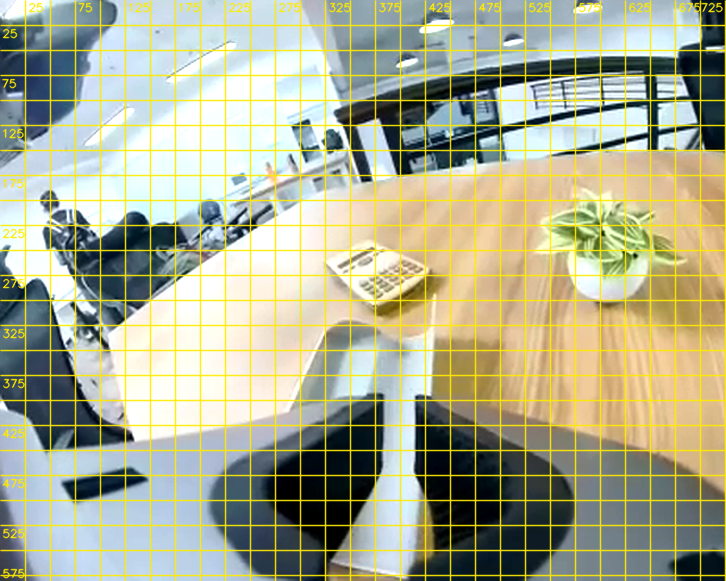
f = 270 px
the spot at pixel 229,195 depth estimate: 475.9 centimetres
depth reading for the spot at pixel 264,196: 205.6 centimetres
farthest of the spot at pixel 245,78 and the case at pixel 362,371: The spot at pixel 245,78
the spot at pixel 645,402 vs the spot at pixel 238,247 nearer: The spot at pixel 645,402
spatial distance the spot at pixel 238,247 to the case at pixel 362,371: 62.3 centimetres
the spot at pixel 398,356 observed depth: 21.7 centimetres
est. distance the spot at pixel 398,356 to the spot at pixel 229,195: 550.2 centimetres
